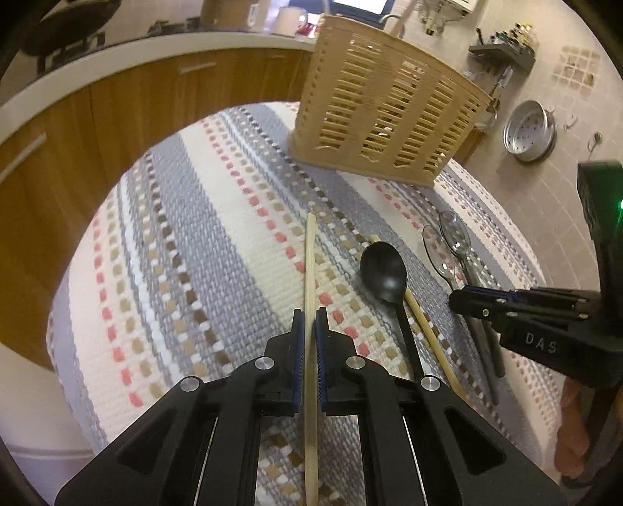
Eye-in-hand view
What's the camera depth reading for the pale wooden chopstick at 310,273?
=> Approximately 15.2 cm.
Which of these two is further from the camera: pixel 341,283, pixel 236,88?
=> It's pixel 236,88.
